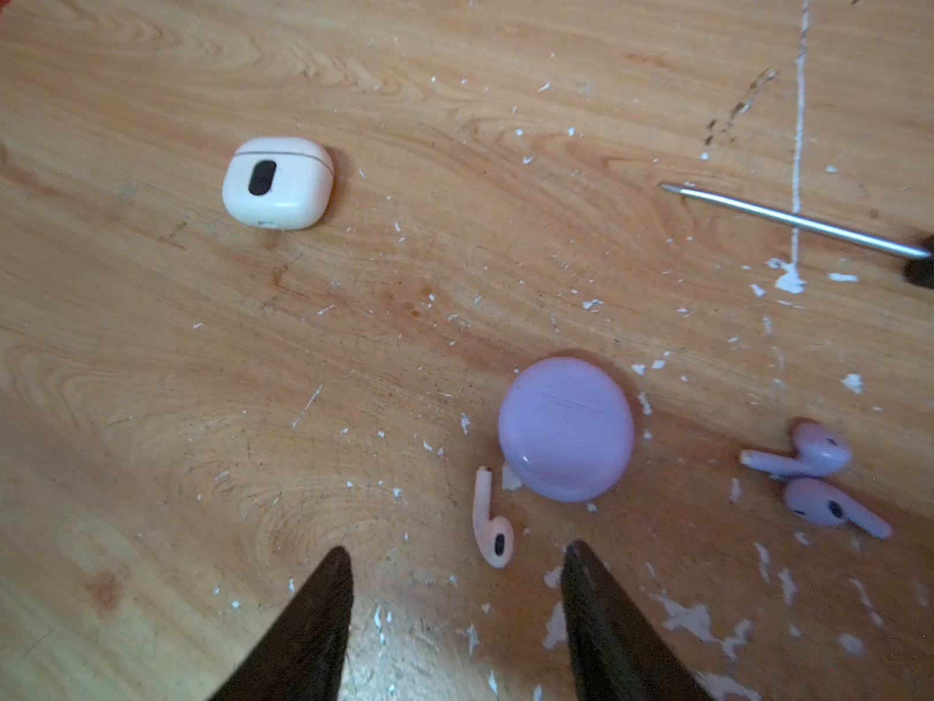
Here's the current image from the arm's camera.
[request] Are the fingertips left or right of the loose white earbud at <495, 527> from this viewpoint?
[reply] Left
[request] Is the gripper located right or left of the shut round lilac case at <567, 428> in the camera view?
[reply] Left
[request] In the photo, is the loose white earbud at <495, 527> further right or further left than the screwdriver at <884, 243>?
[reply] Left
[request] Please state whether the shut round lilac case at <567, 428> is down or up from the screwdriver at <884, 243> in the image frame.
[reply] Down
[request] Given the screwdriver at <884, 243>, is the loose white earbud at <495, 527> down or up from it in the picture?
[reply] Down
